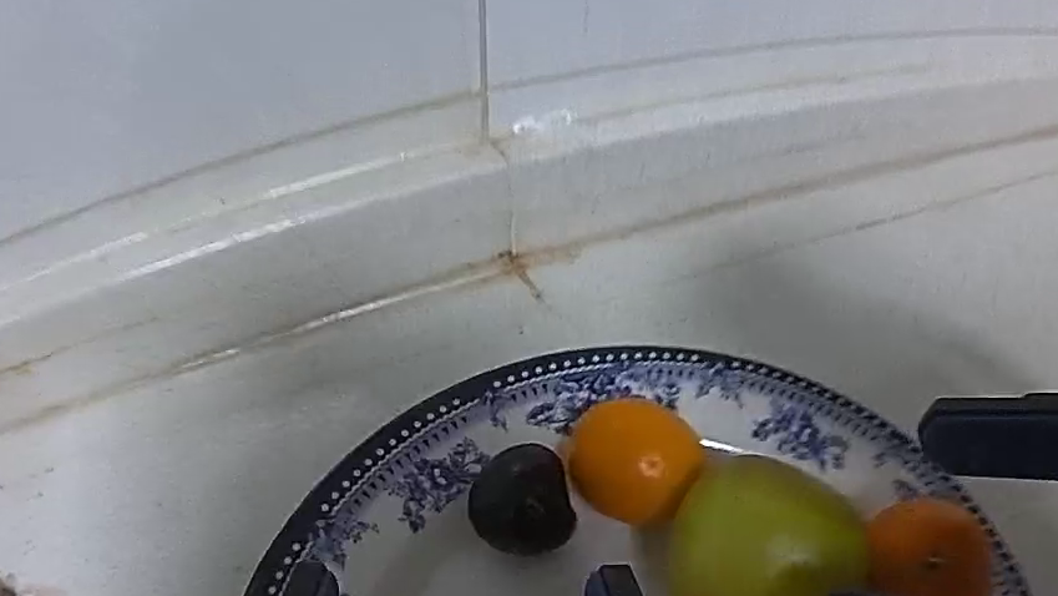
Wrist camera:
**Putting the green apple and the dark plum in a lunchbox without changing their sideways order in the image, on which side does the dark plum end up: left or right?**
Left.

**To look directly at the green apple, should a person facing the camera head-on turn right or left?**
Left.

**If the image centre were the origin and the x-axis pointed right, would the blue-and-white plate located at 345,541's x value be positive or negative?**
Negative.

